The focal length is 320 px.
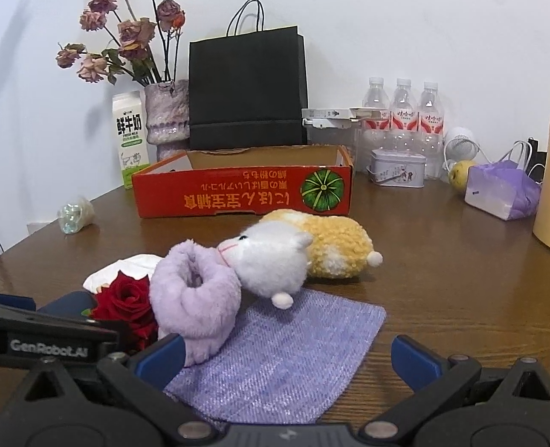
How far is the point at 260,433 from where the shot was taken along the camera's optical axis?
0.05 meters

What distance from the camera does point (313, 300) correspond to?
9.45 inches

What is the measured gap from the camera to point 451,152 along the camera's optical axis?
599 millimetres

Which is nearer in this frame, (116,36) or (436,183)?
(436,183)

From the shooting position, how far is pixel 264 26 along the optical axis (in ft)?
2.18

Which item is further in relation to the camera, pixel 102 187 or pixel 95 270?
pixel 102 187

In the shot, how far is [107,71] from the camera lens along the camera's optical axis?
0.61 m

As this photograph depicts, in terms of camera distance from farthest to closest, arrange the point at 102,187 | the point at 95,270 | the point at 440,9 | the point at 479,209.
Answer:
the point at 102,187 → the point at 440,9 → the point at 479,209 → the point at 95,270

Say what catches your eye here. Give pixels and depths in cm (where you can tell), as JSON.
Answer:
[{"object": "purple packet", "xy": [502, 191], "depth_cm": 41.1}, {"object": "black paper bag", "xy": [245, 91], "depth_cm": 62.5}, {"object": "milk carton", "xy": [128, 138], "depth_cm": 67.3}, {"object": "red cardboard box", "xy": [241, 194], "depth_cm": 44.2}, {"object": "lilac band", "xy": [195, 291]}, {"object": "hamster", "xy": [302, 248], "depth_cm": 20.5}]

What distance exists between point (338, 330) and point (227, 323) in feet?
0.26

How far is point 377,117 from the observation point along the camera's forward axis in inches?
23.13

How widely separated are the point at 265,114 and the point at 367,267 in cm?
44.2

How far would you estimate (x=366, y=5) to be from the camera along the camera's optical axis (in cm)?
58.9

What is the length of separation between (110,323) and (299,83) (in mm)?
563

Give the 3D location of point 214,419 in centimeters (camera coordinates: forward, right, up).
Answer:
(14.3, -3.4, -10.2)

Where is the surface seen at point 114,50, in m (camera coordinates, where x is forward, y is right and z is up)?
(0.631, -0.397, 0.441)

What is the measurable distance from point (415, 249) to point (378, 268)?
6.6cm

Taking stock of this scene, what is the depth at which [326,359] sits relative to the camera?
0.18 metres
